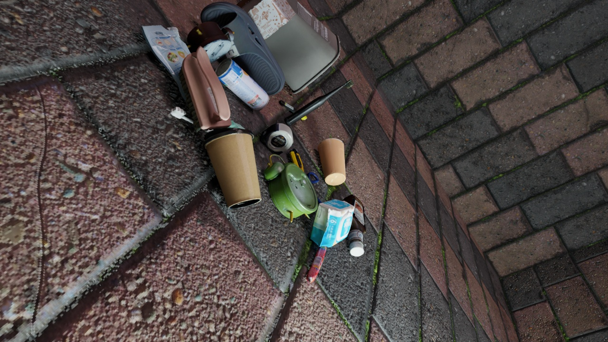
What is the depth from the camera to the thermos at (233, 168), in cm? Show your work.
Edge pixels: (227, 128), (238, 207)
Actual size parallel to the image plane ≈ 14.4 cm
Apparent size = √((238 − 227)² + (207 − 128)²) = 80 px
Focal length ≈ 440 px
Distance = focal length × actual size ÷ apparent size = 440 × 14.4 ÷ 80 = 79.2 cm
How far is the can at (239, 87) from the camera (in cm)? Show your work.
Edge pixels: (219, 63), (264, 106)
Actual size parallel to the image plane ≈ 14.4 cm
Apparent size = √((264 − 219)² + (106 − 63)²) = 62 px
Distance = focal length × actual size ÷ apparent size = 440 × 14.4 ÷ 62 = 102.2 cm
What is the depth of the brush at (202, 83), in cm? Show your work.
Edge pixels: (197, 48), (226, 127)
Actual size parallel to the image plane ≈ 15.1 cm
Apparent size = √((226 − 197)² + (127 − 48)²) = 84 px
Distance = focal length × actual size ÷ apparent size = 440 × 15.1 ÷ 84 = 79.1 cm
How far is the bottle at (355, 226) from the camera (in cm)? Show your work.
Edge pixels: (352, 194), (358, 257)
Actual size parallel to the image plane ≈ 17.1 cm
Apparent size = √((358 − 352)² + (257 − 194)²) = 63 px
Distance = focal length × actual size ÷ apparent size = 440 × 17.1 ÷ 63 = 119.4 cm
